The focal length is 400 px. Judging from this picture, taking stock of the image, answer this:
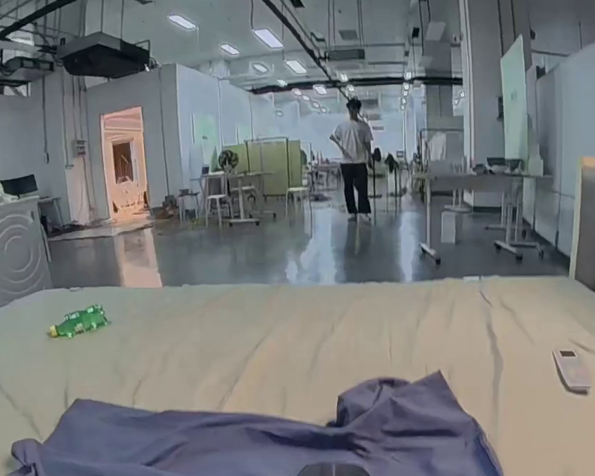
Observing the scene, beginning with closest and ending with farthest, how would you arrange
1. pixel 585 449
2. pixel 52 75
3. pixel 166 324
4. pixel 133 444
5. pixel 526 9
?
pixel 585 449 → pixel 133 444 → pixel 166 324 → pixel 526 9 → pixel 52 75

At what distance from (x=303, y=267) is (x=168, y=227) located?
11.940ft

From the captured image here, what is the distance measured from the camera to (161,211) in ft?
24.36

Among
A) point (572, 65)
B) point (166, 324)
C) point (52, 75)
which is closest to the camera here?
point (166, 324)

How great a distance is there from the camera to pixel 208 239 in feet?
16.95

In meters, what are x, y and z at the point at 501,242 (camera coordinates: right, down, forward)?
(2.083, 0.000, 3.737)

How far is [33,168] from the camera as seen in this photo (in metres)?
6.94

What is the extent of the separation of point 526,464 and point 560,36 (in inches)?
314.10

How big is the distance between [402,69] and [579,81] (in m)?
5.24

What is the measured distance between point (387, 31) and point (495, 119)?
3.24 m

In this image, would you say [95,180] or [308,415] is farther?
[95,180]

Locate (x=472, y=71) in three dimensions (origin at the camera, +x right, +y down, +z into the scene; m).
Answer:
(2.573, -2.616, 5.415)

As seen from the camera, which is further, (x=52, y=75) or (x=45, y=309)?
(x=52, y=75)

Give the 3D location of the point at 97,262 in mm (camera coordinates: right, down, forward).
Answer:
(-2461, 232, 4558)

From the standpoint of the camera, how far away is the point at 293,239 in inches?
184.66

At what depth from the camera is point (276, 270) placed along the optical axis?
3448mm

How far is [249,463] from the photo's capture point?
45.3 cm

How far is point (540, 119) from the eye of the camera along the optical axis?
3598mm

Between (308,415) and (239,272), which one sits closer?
(308,415)

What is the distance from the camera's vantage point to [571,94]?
108.77 inches

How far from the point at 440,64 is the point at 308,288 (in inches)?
282.43

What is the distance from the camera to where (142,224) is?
22.423ft

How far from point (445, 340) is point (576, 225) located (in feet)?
2.18
